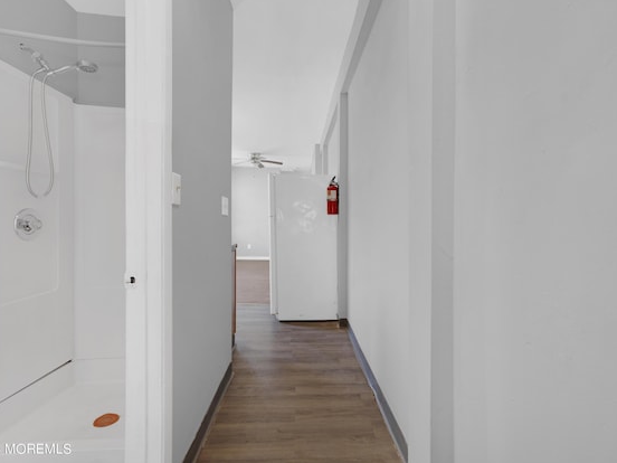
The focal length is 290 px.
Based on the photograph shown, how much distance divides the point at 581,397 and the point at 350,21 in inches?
112

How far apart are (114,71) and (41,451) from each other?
2.12 meters

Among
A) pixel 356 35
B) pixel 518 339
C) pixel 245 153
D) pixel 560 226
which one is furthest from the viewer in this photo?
pixel 245 153

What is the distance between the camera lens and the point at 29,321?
65.5 inches

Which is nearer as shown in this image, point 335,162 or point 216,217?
point 216,217

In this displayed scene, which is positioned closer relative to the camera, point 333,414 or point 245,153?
point 333,414

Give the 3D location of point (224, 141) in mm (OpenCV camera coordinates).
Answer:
(-559, -599, 1952)

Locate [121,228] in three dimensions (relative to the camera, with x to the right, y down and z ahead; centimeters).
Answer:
(-125, -2, 198)

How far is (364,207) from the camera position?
2319 millimetres

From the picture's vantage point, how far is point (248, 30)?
2.62 meters

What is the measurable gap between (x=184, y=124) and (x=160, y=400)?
1075 mm

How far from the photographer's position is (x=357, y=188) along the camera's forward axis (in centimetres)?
262

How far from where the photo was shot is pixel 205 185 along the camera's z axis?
1.55 meters

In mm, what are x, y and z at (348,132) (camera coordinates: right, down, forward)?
(442, -1092, 3192)

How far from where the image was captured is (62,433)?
1496 millimetres

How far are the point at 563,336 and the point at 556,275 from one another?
119mm

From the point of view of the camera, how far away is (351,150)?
2930mm

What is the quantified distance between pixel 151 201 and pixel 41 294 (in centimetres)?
131

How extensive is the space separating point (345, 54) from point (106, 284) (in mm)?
2798

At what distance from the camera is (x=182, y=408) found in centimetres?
122

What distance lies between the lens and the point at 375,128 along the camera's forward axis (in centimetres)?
200

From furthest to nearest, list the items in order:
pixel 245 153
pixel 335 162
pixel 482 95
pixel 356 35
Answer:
pixel 245 153, pixel 335 162, pixel 356 35, pixel 482 95

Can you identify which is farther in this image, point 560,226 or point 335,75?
point 335,75
